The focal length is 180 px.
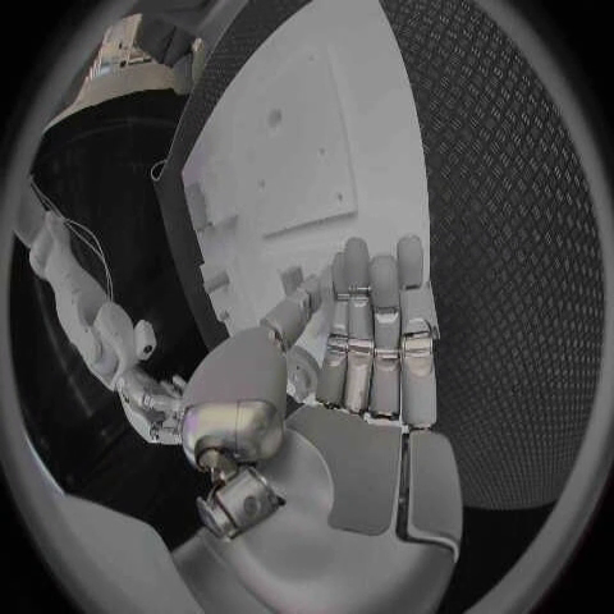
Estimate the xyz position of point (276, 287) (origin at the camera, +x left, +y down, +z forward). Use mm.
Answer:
(36, -18, 191)

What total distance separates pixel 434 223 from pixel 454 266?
0.028m

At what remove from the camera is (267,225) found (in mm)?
163

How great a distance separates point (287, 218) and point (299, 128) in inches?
2.45

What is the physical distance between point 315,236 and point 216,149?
0.175 meters

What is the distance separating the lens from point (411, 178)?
0.087 meters

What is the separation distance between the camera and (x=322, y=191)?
0.118 metres

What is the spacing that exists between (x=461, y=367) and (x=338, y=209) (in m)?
0.147

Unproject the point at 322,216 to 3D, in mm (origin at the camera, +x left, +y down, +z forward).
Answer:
(-10, -55, 125)

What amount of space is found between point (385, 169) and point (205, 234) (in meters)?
0.296

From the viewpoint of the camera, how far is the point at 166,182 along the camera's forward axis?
1.110ft

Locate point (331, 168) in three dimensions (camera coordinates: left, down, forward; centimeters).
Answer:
(-1.6, -7.9, 10.7)

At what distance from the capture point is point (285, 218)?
14.6 cm

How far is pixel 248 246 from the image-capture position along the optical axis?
201mm

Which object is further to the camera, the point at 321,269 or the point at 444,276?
the point at 321,269

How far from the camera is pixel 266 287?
0.205 meters

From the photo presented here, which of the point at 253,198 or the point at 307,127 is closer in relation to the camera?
the point at 307,127

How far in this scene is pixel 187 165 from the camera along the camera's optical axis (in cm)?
23.6

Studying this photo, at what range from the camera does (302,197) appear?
0.130 meters

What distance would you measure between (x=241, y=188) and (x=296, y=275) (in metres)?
0.109
